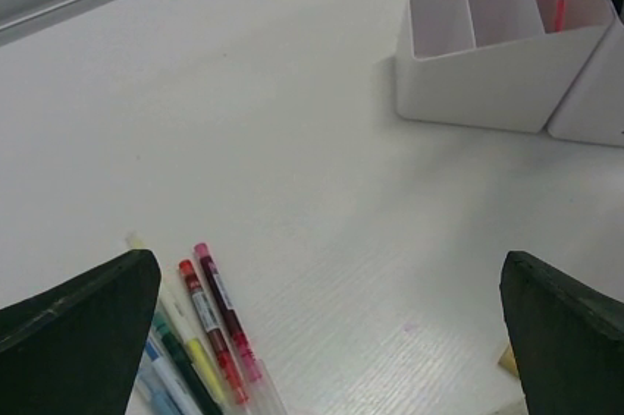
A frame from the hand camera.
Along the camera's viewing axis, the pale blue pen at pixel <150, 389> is 36 centimetres out.
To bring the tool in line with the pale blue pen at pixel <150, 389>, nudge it left.
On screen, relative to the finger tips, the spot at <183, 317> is lower.
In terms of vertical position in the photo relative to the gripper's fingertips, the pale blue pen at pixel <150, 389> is further down.
